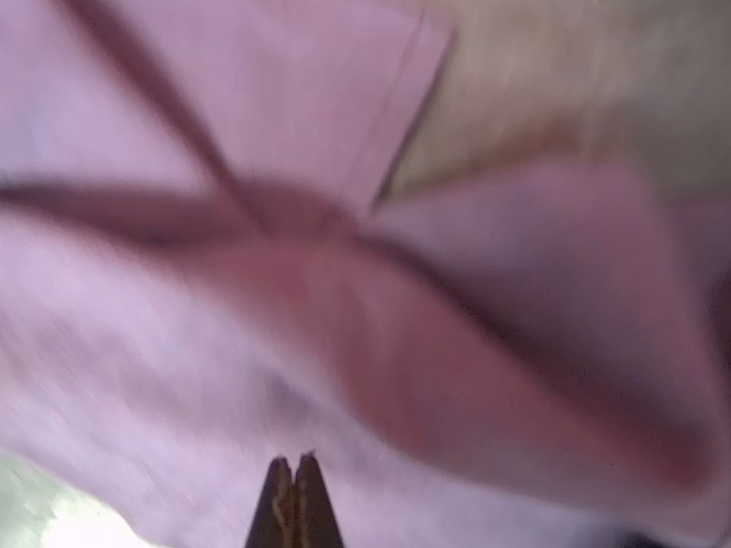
From where the camera sits, does the surface at x=316, y=138 lie nearer than the surface at x=279, y=466? (Y/N)
=> N
Compare the depth of the surface at x=269, y=519 and the surface at x=729, y=224; which is closer to the camera?
=> surface at x=269, y=519
How much distance separates the camera from the surface at x=181, y=152? Measure in centimetres. Round it. Leave out the unit.
=> 17
How far is the surface at x=181, y=152 from the surface at x=269, y=519? Measure in centimetres. Round it. Leave out the unit.
=> 13
How far is the surface at x=729, y=224 away from the surface at x=413, y=99? Measure in centimetres. Round it. Leave out the unit.
=> 12
How far do you reckon the surface at x=316, y=138 is from the surface at x=279, y=466? Measure in centimetres. Round it. Leave out the unit.
=> 12
Camera-to-surface at x=413, y=99 range? Measure in centimetres. Round it. Leave out the unit.
=> 18
